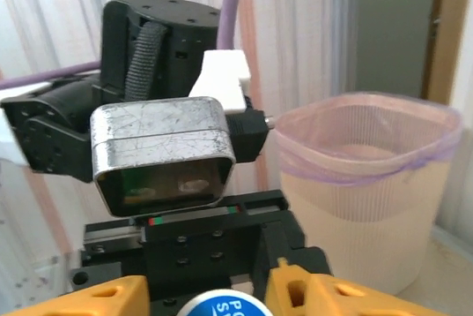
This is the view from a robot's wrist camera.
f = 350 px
Prompt: Quick check: fingertips to the beige bin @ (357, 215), along the approach axis, how far?
a) 13.4 inches b) 9.1 inches c) 6.2 inches
Response: a) 13.4 inches

Prompt: teleop check: sideways distance from claw to the beige bin?
a) 7.2 inches to the right b) 7.2 inches to the left
Response: a) 7.2 inches to the right

